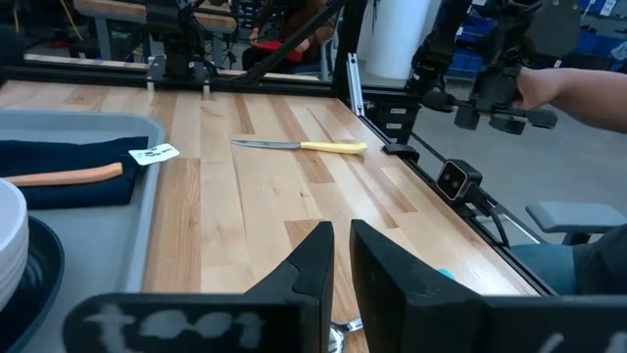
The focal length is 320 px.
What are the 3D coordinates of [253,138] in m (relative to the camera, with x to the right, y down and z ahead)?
(-0.102, -0.067, 0.518)

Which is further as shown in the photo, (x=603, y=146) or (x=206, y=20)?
(x=603, y=146)

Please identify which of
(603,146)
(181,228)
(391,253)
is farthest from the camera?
(603,146)

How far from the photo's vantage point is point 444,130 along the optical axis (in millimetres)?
3245

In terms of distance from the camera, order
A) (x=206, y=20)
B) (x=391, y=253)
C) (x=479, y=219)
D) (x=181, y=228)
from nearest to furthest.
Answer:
(x=391, y=253) < (x=181, y=228) < (x=479, y=219) < (x=206, y=20)

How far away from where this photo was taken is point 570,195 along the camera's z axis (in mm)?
2418

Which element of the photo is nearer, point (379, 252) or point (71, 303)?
point (379, 252)

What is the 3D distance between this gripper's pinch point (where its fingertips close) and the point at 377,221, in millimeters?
282

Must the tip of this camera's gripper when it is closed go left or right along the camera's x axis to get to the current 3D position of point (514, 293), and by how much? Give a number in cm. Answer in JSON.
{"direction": "right", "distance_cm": 19.0}

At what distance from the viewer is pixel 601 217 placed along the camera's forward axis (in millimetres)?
885

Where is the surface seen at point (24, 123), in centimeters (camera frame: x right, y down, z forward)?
(-39.4, -7.7, 42.4)

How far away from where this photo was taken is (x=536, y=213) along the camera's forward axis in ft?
3.058

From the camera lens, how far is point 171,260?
0.936 feet

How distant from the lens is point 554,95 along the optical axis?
45.0 cm

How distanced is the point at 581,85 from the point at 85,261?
0.640m

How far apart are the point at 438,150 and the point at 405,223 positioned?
2596 millimetres

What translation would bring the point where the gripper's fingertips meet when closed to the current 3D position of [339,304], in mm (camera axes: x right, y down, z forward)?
(11, 89, 164)

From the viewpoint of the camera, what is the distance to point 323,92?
767mm

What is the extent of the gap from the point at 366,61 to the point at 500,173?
7.510ft

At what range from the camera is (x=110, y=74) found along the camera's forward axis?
2.061 ft

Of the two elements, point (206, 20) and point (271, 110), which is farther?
point (206, 20)

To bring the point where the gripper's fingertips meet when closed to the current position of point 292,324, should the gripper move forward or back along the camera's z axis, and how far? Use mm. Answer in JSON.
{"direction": "back", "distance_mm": 73}

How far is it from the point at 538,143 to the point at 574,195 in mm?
1118

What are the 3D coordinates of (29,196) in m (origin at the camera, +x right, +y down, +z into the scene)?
(-0.276, 0.016, 0.303)

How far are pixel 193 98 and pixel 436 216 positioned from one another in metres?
0.502

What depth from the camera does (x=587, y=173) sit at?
9.342ft

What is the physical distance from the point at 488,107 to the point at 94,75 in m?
0.699
